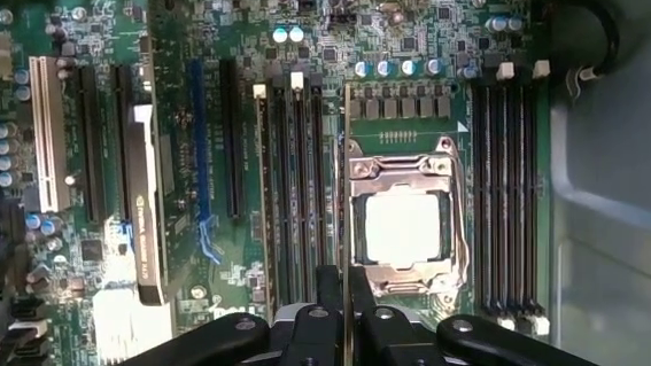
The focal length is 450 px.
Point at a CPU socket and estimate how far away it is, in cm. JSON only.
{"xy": [405, 204], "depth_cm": 26.2}
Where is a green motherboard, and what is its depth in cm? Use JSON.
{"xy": [176, 67], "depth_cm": 22.0}
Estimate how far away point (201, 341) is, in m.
0.092
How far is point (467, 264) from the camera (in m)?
0.267
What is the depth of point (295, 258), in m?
0.265
